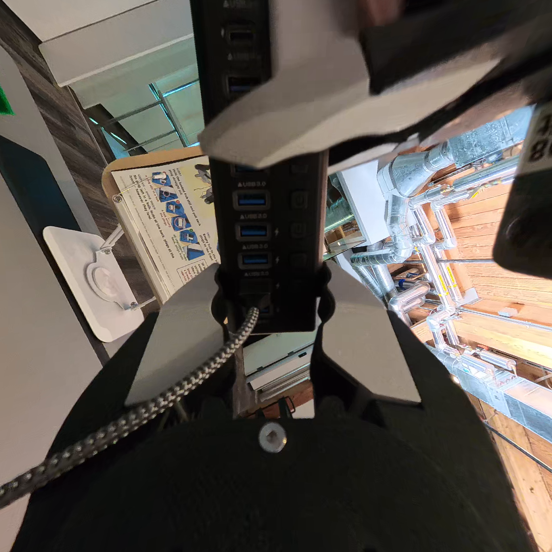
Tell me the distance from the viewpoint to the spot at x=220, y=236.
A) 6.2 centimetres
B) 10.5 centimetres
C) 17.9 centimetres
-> B
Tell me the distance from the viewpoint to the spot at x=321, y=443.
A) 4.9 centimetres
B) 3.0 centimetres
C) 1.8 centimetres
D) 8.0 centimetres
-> A
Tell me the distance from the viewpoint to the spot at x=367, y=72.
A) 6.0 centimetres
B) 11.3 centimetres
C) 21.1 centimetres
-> A
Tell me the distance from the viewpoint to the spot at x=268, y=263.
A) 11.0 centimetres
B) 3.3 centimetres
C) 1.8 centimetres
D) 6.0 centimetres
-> A
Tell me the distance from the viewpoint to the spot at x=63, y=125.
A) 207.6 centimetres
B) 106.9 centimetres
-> A
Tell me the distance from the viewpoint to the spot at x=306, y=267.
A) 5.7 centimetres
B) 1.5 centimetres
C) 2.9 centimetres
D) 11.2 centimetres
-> D
